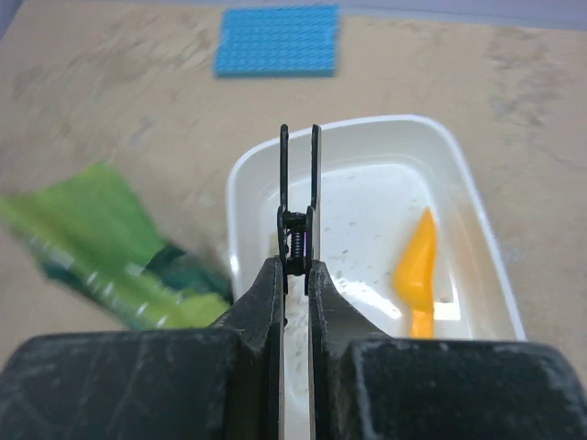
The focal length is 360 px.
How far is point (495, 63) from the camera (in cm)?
52.9
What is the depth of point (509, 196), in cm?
46.6
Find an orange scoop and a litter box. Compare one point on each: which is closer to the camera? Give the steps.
Orange scoop: at (413, 277), depth ~ 39.5 cm
Litter box: at (390, 167), depth ~ 49.1 cm
Depths: 39.5 < 49.1
Answer: orange scoop
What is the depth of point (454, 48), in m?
0.55
